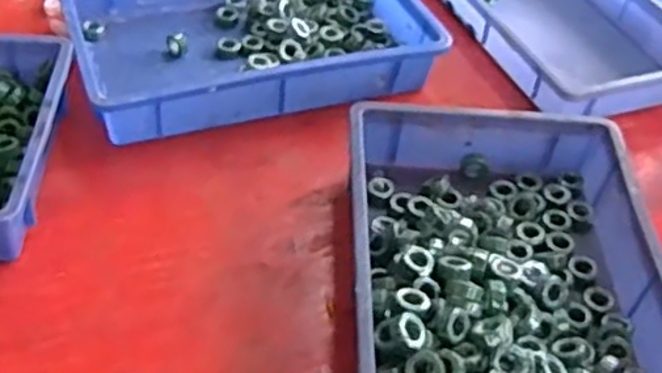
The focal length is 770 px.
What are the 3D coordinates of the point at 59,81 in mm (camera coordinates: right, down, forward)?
(-298, -114, 834)

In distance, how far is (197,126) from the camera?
0.865m

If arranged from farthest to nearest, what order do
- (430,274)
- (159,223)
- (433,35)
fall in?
(433,35), (159,223), (430,274)

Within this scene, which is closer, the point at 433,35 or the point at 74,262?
the point at 74,262

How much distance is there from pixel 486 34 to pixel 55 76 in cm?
55.9

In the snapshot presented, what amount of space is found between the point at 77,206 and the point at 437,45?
46.4 centimetres

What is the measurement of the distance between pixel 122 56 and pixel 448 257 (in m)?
0.517

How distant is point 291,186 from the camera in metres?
0.846

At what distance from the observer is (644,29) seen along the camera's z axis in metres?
1.113

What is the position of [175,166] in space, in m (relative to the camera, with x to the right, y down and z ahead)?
(-0.178, -0.022, 0.864)

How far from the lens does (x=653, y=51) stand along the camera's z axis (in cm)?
110.1

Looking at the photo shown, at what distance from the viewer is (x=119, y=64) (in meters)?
0.976

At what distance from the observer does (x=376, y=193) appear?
0.844m

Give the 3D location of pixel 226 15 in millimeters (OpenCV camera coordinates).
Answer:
(-145, -232, 1059)

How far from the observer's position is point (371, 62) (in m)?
0.941

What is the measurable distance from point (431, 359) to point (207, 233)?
28.5 cm

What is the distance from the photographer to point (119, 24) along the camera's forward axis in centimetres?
103.7

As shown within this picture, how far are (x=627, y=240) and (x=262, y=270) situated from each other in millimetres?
360

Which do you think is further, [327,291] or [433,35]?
[433,35]

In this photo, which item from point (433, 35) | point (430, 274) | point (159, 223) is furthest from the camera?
point (433, 35)

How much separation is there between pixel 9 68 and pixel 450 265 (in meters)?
0.543

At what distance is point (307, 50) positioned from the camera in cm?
99.8

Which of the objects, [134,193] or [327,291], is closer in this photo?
[327,291]
